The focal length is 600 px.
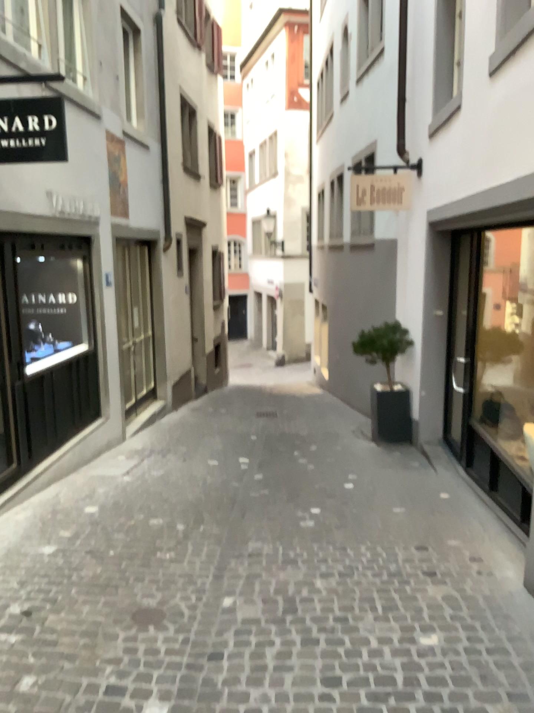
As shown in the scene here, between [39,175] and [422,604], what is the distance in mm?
3458

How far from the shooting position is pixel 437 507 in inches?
188

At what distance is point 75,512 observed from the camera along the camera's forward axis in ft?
15.3

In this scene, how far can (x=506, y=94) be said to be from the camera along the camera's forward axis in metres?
3.67

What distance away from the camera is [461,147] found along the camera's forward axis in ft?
14.2

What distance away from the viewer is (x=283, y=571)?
368 centimetres

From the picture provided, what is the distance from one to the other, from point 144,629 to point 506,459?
2.91 metres

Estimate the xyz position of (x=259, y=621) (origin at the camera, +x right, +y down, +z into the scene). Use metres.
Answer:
(-0.05, 1.36, 3.06)

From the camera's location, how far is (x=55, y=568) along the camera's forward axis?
3.65 meters

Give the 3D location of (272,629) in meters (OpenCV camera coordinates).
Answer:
(0.02, 1.36, 2.97)

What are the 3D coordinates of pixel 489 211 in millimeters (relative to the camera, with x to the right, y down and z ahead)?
(1557, -1003, 4219)

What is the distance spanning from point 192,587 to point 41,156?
279cm

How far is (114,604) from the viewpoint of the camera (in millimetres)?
3227

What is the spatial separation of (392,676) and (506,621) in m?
0.79

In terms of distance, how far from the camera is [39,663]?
8.71 feet

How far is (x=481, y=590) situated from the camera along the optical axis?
3.33 m
